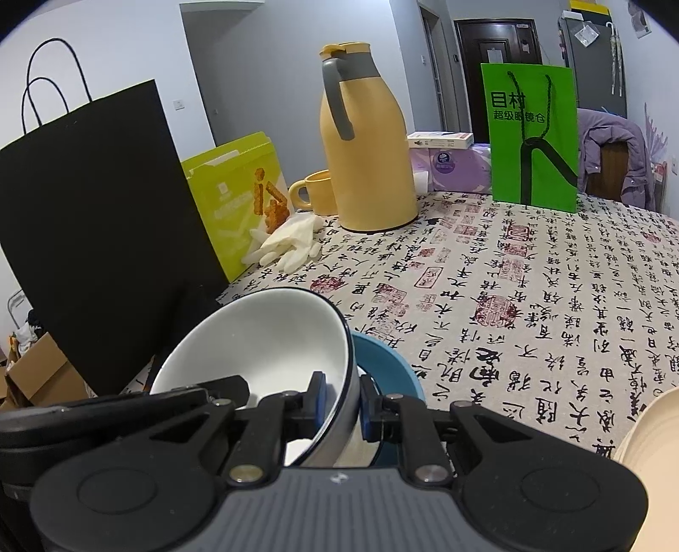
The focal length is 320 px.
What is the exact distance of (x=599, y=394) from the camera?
187 millimetres

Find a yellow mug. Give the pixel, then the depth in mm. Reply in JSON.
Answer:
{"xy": [316, 191], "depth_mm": 595}

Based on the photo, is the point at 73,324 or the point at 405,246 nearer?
the point at 73,324

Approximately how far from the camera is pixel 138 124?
273mm

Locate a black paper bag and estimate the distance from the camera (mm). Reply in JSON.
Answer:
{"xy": [98, 221], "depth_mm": 263}

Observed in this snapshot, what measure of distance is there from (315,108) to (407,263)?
9.932ft

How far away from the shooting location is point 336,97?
1.153ft

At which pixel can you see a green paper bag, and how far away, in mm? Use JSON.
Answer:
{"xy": [531, 136], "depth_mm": 417}

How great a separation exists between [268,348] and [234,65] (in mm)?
4016

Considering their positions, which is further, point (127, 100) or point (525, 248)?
point (525, 248)

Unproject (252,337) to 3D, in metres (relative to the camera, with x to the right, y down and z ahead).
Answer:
(-0.048, 0.017, 0.169)

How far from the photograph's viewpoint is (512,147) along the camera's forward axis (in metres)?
0.452

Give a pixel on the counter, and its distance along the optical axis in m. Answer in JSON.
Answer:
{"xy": [531, 297], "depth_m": 0.300}

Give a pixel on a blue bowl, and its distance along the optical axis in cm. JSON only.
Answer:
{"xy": [388, 361], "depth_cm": 18.5}

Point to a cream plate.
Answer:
(649, 429)

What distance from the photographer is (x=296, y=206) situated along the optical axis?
0.661 metres

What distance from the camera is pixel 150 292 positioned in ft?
1.117

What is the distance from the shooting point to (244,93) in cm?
295.8

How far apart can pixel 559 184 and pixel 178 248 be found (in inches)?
24.43

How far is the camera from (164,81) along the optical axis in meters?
1.727

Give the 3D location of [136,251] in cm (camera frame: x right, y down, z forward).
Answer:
(-24.1, -6.5, 31.4)

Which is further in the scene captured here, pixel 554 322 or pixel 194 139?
pixel 194 139

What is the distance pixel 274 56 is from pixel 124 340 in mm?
3467
